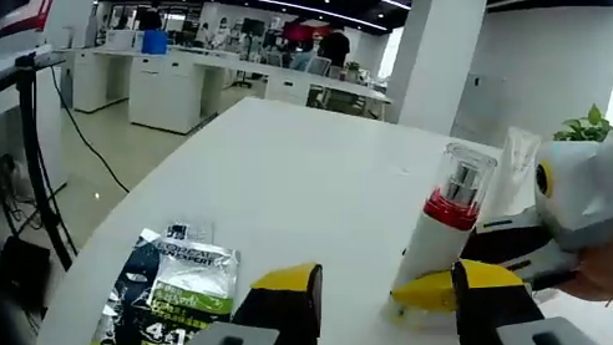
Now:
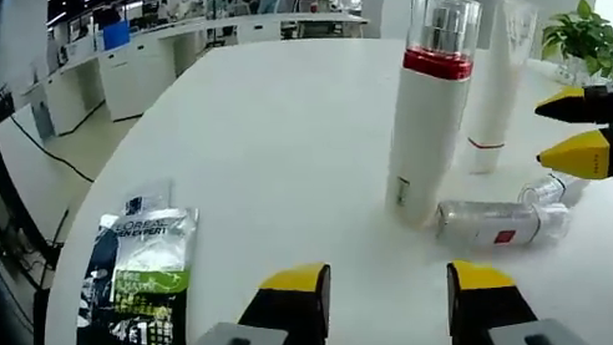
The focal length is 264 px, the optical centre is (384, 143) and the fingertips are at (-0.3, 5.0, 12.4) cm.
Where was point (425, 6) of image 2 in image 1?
[451, 160]
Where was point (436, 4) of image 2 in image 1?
[460, 161]
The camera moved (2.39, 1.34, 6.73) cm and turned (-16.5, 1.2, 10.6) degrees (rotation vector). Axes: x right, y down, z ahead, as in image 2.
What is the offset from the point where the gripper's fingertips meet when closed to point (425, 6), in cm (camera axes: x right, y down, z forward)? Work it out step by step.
Same point in image 1: (451, 160)
Lens distortion: too large to triangulate
Depth ≈ 14.0 cm
Right of the camera ≈ 2.5 cm
Down from the camera ≈ -8.1 cm
Offset = (right, down, depth) − fingertips = (2.5, -8.1, 14.0) − (-0.3, 5.0, 12.4) = (2.8, -13.1, 1.6) cm
If I closed now, would that point be between the fingertips? no
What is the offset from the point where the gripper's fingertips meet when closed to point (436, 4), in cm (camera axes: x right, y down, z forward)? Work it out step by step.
Same point in image 1: (460, 161)
Lens distortion: too large to triangulate
Depth ≈ 13.7 cm
Right of the camera ≈ 3.1 cm
Down from the camera ≈ -8.2 cm
Offset = (right, down, depth) − fingertips = (3.1, -8.2, 13.7) − (-0.3, 5.0, 12.4) = (3.4, -13.2, 1.3) cm
If I closed now, would that point be between the fingertips? no
